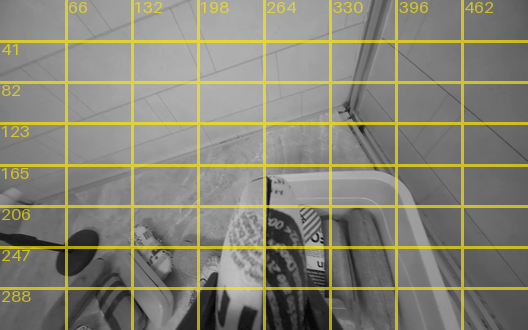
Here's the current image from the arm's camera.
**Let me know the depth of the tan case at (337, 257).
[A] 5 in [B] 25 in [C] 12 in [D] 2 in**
C

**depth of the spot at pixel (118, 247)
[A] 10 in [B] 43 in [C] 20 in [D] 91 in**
C

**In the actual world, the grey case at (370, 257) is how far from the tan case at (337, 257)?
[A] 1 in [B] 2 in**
B

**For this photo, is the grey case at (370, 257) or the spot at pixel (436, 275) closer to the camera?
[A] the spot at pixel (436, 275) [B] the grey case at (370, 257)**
A

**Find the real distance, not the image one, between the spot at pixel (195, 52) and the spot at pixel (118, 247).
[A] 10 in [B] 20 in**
B

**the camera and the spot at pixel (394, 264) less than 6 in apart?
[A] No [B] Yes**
A

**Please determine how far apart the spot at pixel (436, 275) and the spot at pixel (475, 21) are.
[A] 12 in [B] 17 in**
A

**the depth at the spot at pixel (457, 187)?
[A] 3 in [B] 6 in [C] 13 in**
C

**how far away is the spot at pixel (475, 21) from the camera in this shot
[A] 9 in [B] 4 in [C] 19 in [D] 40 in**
A

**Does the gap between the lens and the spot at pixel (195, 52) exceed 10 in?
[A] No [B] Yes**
B

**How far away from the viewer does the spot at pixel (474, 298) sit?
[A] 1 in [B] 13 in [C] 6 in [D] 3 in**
B

